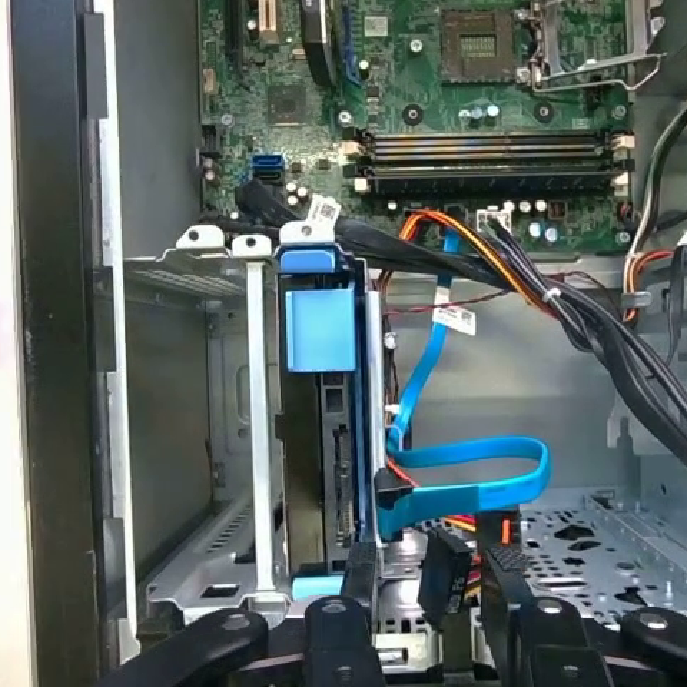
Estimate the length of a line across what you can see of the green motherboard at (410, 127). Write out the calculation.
Real size ≈ 24.0 cm
Edge pixels: (203, 127), (630, 127)
Size in the image = 630 − 203 = 427 px
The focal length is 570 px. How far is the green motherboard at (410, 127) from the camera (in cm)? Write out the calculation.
Distance = focal length × real size / size in the image = 570 × 24.0 / 427 = 32.0 cm
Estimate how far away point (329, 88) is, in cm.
30.3
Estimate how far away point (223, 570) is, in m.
0.209
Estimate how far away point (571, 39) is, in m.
0.322
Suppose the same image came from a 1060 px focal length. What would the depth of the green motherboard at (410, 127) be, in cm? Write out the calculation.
Distance = focal length × real size / size in the image = 1060 × 24.0 / 427 = 59.6 cm
